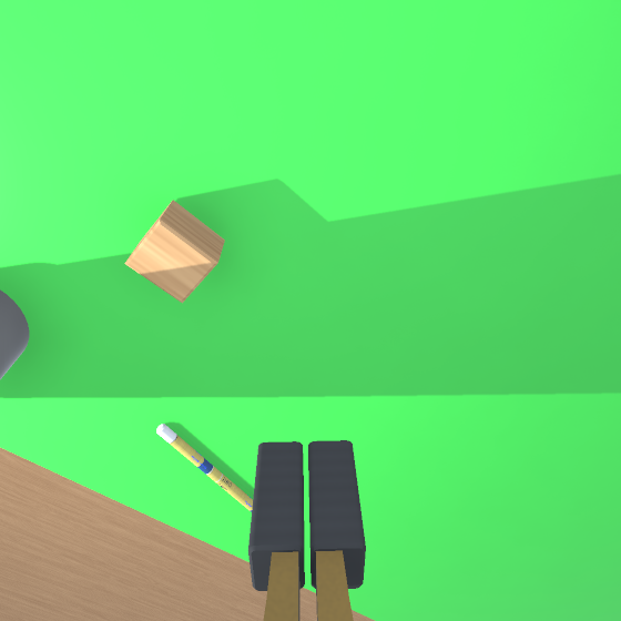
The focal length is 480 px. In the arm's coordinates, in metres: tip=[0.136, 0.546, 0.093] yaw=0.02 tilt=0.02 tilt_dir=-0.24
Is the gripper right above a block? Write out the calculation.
Block: pixel (176, 252)
Going straight down, the gripper lands at: (294, 184)
Offset right in the picture ≈ -0.058 m
Offset up in the picture ≈ -0.023 m
Picture right, in the arm's axes = (cos(yaw), sin(yaw)) = (cos(0.02), sin(0.02)) = (1.000, 0.020)
Picture up, in the arm's axes = (-sin(yaw), cos(yaw)) = (-0.020, 1.000)
Move = offset right × picture right + offset up × picture up = -0.058 × (1.000, 0.020) + (-0.023) × (-0.020, 1.000) = (-0.058, -0.024) m
Target = tip + move = (0.136, 0.546) + (-0.058, -0.024) = (0.078, 0.522) m
Distance to move = √((-0.058)² + (-0.024)²) = 0.063 m
Lined up (within 0.02 m)? 0.063 ≥ 0.02, so no
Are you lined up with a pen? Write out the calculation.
Pen: pixel (204, 466)
Going straight down, the gripper lands at: (294, 184)
Offset right in the picture ≈ -0.070 m
Offset up in the picture ≈ -0.202 m
Picture right, in the arm's axes = (cos(yaw), sin(yaw)) = (cos(0.02), sin(0.02)) = (1.000, 0.020)
Picture up, in the arm's axes = (-sin(yaw), cos(yaw)) = (-0.020, 1.000)
Move = offset right × picture right + offset up × picture up = -0.070 × (1.000, 0.020) + (-0.202) × (-0.020, 1.000) = (-0.066, -0.203) m
Target = tip + move = (0.136, 0.546) + (-0.066, -0.203) = (0.070, 0.343) m
Distance to move = √((-0.066)² + (-0.203)²) = 0.213 m
Lined up (within 0.02 m)? 0.213 ≥ 0.02, so no
